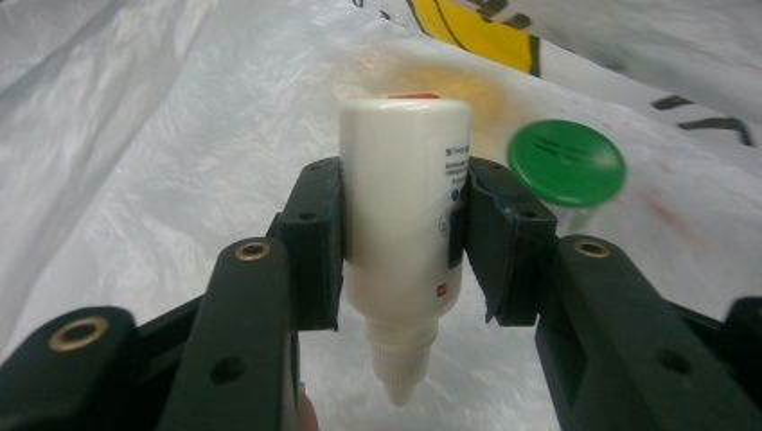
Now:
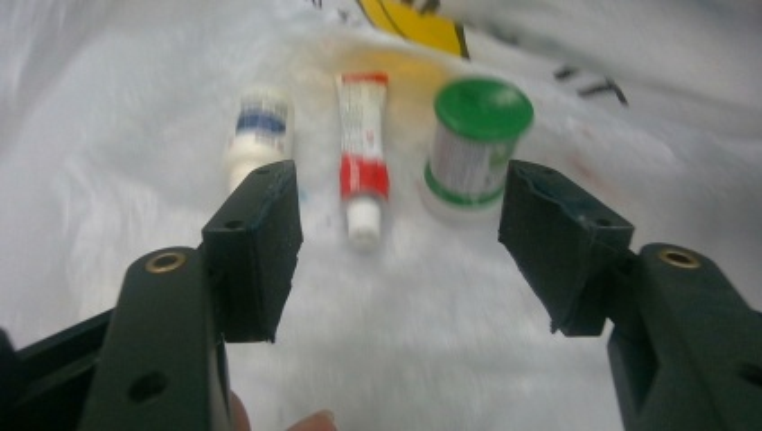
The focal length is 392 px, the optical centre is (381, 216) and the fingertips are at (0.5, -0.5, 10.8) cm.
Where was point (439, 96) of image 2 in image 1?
[513, 139]
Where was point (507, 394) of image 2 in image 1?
out of view
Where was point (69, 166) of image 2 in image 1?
[102, 209]
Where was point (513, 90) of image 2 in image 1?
[600, 137]
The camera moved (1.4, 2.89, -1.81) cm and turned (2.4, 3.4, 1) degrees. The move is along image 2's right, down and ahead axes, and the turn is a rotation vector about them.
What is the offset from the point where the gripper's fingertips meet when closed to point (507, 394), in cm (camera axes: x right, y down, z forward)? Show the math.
Match in image 1: out of view, so can't triangulate
Depth by eye: about 14.0 cm
Right of the camera = (x - centre x) * depth / focal length = (507 - 381) * 14.0 / 392 = 4.5 cm
Down from the camera = (y - centre y) * depth / focal length = (394 - 216) * 14.0 / 392 = 6.4 cm
From the fingertips = (right, down, depth) - fingertips = (4.5, 6.4, 14.0) - (0.5, -0.5, 10.8) = (4.0, 6.9, 3.2) cm
Between the fingers? no
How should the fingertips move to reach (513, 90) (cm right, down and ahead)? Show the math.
Match in image 1: (600, 137)
Lens distortion: small
Without the rotation = (600, 137) rotated by (-2.4, -3.4, -1) degrees = (568, 153)
Disparity in y = 153 - 90 = 63 px
Pixels from centre = 153 - 216 = -63 px
Depth = (focal length * move down - pixels from centre * move ahead) / disparity = (392 * 2.89 - (-63) * (-1.81)) / 63 = (1132.88 - 114.03) / 63 = 1018.85 / 63 = 16.2 cm
Right of the camera = (x - centre x) * depth / focal length = (513 - 381) * 16.2 / 392 = 5.5 cm
Down from the camera = (y - centre y) * depth / focal length = (90 - 216) * 16.2 / 392 = -5.2 cm
From the fingertips = (right, down, depth) - fingertips = (5.5, -5.2, 16.2) - (0.5, -0.5, 10.8) = (5.0, -4.7, 5.4) cm
Between the fingers? no
